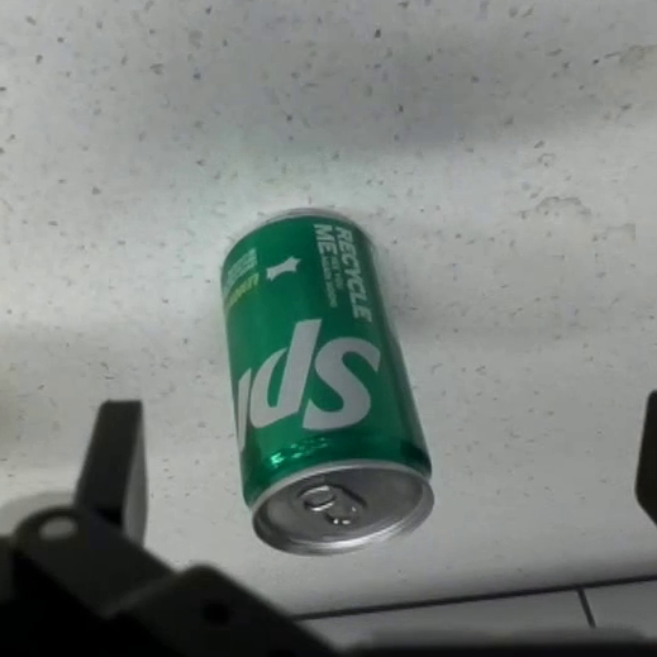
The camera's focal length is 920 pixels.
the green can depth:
25.9 cm
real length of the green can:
11.1 cm
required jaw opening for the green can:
5.3 cm
